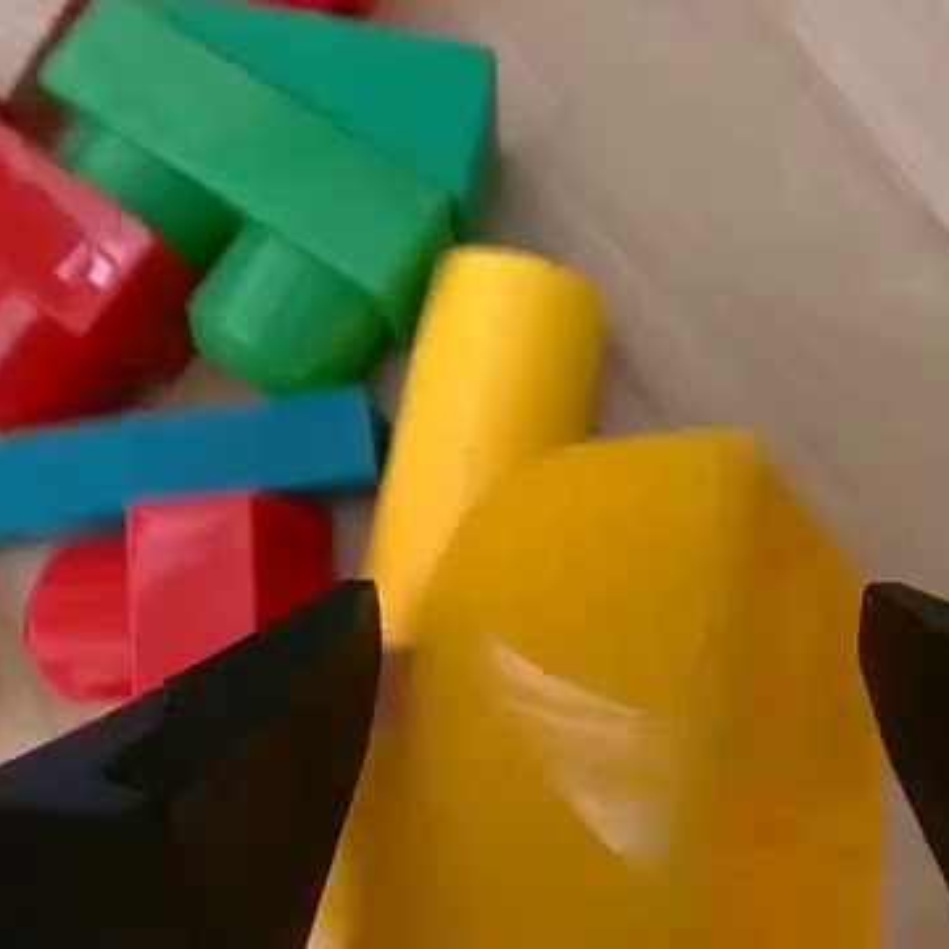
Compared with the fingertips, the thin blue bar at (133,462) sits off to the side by 7.2 cm to the left.
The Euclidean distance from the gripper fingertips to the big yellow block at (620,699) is 2.1 cm.
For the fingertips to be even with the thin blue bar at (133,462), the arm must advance 2.2 cm.
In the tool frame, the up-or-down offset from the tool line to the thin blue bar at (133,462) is 1.5 cm up.
